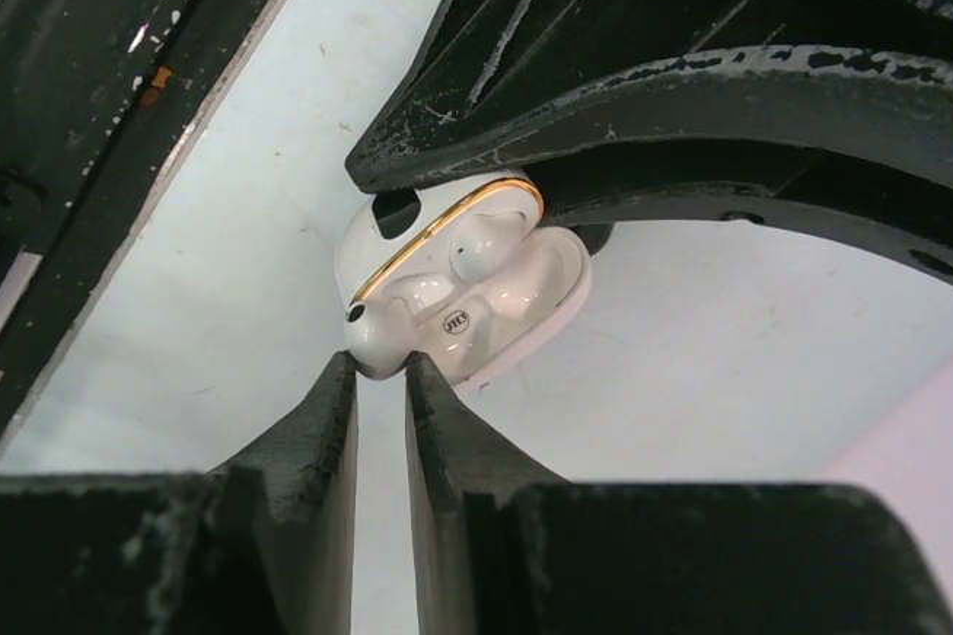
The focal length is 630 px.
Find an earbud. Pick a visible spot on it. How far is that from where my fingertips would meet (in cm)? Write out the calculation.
Where the fingertips would meet: at (380, 362), depth ≈ 14.9 cm
Earbud: at (488, 235), depth ≈ 13.5 cm
Ahead = object depth - fingertip depth = 13.5 - 14.9 = -1.4 cm
Right of the fingertips ≈ 2.3 cm
Down from the fingertips ≈ -2.9 cm
Straight-line distance = sqrt(ahead^2 + right^2 + down^2) = sqrt((-1.4)^2 + 2.3^2 + (-2.9)^2) = 4.0 cm
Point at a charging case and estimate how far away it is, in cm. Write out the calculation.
Position in the image: (462, 281)
Edges: (345, 306), (589, 258)
Span in the image = sqrt((589 - 345)^2 + (306 - 258)^2) = 249 px
Physical span ≈ 5.8 cm
Depth = focal length * physical span / span in the image = 630 * 5.8 / 249 = 14.7 cm
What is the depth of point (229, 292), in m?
0.35
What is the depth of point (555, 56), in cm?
12.1
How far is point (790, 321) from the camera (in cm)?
50.4
